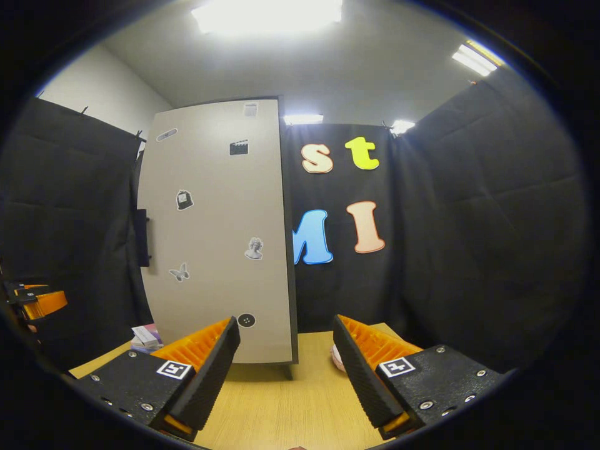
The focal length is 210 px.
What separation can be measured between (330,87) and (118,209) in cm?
246.4

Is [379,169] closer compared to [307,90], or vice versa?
[379,169]

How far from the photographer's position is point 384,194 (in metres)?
1.060

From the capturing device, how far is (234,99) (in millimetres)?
371

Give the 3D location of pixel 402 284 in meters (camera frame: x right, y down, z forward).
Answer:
(0.563, 0.358, 0.945)

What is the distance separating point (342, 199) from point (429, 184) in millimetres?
492

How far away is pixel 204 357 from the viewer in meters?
0.082

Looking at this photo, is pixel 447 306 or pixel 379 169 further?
pixel 379 169

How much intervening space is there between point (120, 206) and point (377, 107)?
292.4 centimetres

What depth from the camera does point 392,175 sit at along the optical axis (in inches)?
42.94

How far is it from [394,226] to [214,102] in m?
1.035

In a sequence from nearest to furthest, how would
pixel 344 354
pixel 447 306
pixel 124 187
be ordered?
pixel 344 354
pixel 447 306
pixel 124 187

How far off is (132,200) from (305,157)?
1.053 metres

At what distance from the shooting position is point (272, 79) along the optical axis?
5.645 ft

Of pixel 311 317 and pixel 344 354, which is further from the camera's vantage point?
pixel 311 317

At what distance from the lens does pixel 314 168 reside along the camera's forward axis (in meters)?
1.086

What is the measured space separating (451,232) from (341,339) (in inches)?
34.54

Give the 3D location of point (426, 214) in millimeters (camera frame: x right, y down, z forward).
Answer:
(644, -63, 867)

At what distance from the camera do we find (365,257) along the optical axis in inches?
38.59

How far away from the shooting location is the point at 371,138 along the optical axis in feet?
3.795

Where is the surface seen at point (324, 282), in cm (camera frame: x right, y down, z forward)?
(12.3, 32.1, 95.0)

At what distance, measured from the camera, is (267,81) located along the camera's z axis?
1746mm

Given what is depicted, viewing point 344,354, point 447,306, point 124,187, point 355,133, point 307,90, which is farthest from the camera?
point 307,90
